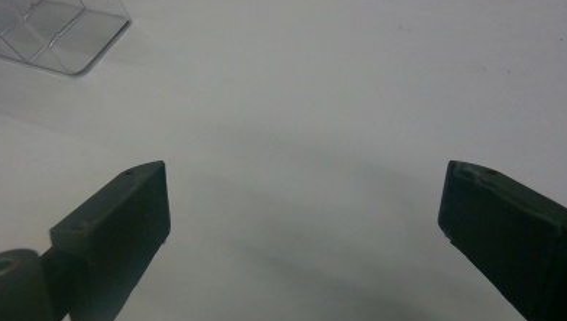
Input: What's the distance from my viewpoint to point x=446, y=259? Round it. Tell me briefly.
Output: Roughly 12cm from the viewpoint.
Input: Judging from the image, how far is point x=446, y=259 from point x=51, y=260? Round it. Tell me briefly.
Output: My estimate is 13cm.
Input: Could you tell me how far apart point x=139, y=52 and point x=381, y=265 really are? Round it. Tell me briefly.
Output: 19cm or so.
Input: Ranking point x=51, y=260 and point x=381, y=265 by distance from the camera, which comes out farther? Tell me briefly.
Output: Probably point x=381, y=265.
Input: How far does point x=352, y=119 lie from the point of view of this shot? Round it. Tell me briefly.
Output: 16cm, roughly.
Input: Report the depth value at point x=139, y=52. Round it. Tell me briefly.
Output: Close to 20cm.
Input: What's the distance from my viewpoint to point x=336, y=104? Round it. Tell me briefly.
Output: It's 17cm away.
